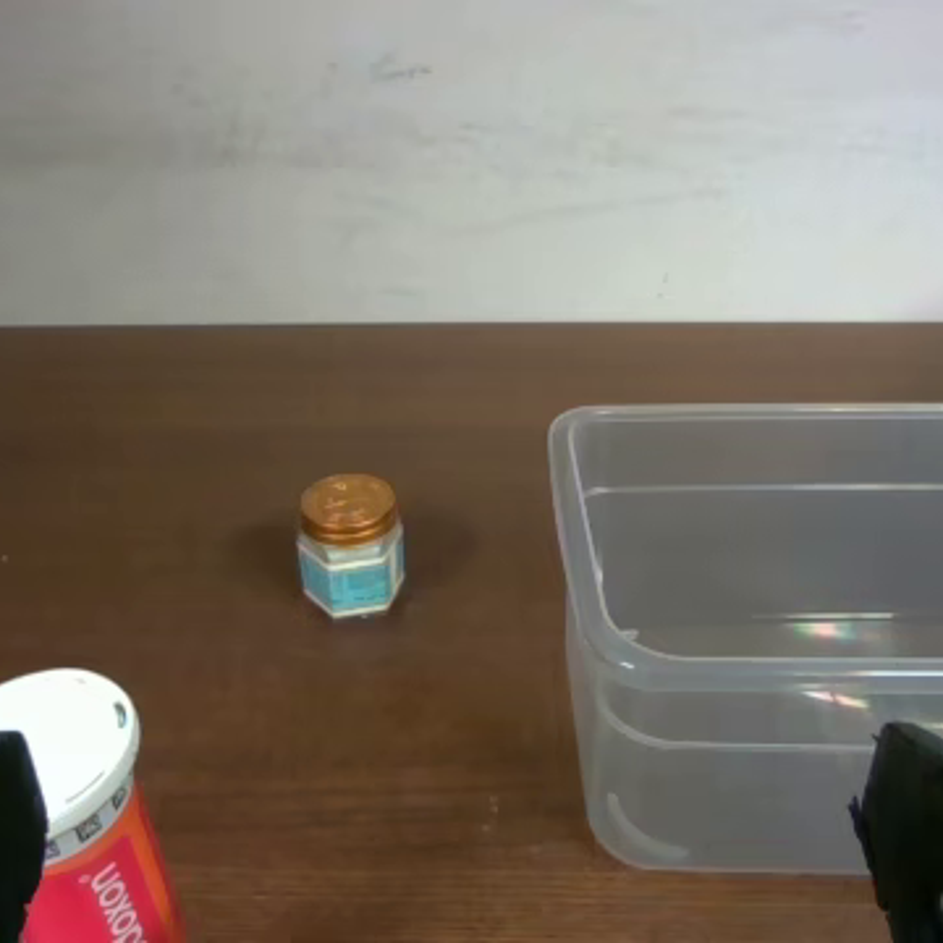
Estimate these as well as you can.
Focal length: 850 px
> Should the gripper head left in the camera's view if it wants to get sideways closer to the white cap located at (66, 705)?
yes
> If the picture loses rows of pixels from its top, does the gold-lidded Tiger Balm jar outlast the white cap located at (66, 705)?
no
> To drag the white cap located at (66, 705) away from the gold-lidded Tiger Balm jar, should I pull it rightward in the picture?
no
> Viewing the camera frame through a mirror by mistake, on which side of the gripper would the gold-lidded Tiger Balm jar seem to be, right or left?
right
